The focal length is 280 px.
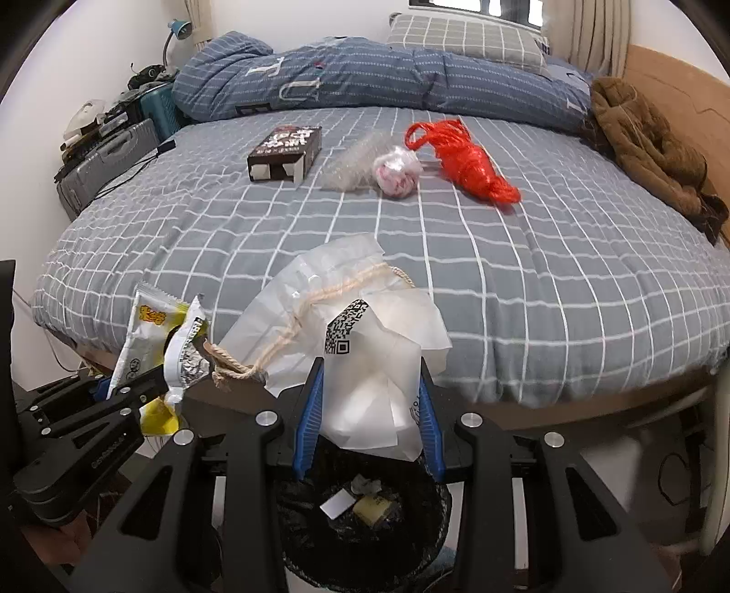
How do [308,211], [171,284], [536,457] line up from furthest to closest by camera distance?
[308,211] → [171,284] → [536,457]

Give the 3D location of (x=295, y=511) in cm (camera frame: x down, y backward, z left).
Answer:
(38.5, -38.6, 13.7)

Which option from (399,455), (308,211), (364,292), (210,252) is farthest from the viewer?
(308,211)

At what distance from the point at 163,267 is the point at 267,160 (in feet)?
0.69

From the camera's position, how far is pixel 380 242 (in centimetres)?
27.0

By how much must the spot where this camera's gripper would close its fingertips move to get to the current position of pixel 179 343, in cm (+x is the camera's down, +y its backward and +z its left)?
(-0.6, -2.4, 12.8)

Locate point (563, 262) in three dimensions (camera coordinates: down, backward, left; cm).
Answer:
(-4.0, -26.4, -21.9)

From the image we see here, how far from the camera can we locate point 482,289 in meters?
0.23

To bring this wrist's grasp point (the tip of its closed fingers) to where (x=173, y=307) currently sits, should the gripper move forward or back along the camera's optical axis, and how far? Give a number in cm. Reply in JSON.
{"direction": "forward", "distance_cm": 4.2}

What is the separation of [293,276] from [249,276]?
0.14m

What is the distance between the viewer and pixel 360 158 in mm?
336

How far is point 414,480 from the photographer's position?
39.2 centimetres

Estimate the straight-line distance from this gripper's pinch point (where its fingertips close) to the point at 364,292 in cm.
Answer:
4.0

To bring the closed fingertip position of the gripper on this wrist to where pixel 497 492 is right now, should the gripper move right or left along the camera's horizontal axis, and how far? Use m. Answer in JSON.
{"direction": "right", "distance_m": 0.027}

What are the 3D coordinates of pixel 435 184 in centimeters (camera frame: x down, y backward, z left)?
(-15.6, -36.1, -8.8)

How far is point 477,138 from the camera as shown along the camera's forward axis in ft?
1.82

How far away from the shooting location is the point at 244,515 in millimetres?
41

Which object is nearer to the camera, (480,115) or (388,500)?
(388,500)

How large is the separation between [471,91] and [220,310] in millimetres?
903

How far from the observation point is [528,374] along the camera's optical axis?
0.21 metres

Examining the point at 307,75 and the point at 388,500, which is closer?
the point at 388,500

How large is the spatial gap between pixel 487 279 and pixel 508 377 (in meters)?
0.09

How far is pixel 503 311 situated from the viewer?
224mm

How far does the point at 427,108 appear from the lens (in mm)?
746

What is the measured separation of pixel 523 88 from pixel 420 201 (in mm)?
759

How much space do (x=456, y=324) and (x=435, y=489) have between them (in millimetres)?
287

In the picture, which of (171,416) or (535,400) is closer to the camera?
(171,416)
